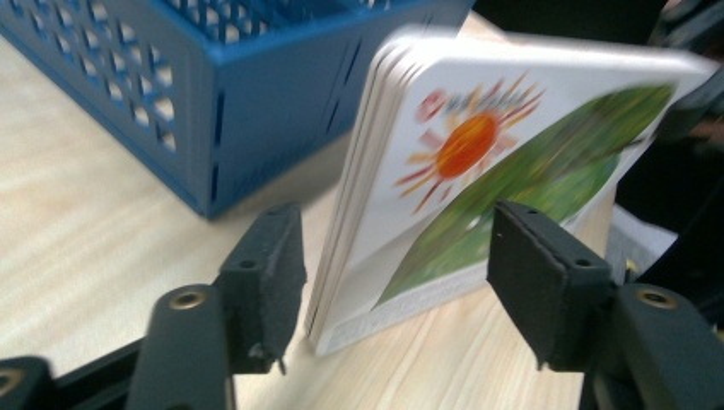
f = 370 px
Any idea how far pixel (369, 313) is from pixel (210, 81), in cm?
=> About 10.6 cm.
Please determine how far apart pixel (354, 65) and pixel (567, 98) are. Answer in cm.
=> My estimate is 11.4 cm.
Straight-line distance, pixel (45, 74) to pixel (40, 250), in cm?
=> That's roughly 11.0 cm.
please estimate depth for pixel (210, 81)
Answer in cm.
=> It's 11.7 cm away.
Could you estimate how far pixel (216, 23) is from the camera, in cm?
=> Around 27.7 cm.
How far off is pixel (40, 250) from whoever took this picture, in cm?
=> 14.5 cm.
what is distance of pixel (567, 98) to the camera
Answer in cm.
=> About 10.3 cm.
Of pixel (369, 313) and pixel (45, 74), which one is farther from the camera?
=> I'd go with pixel (45, 74).
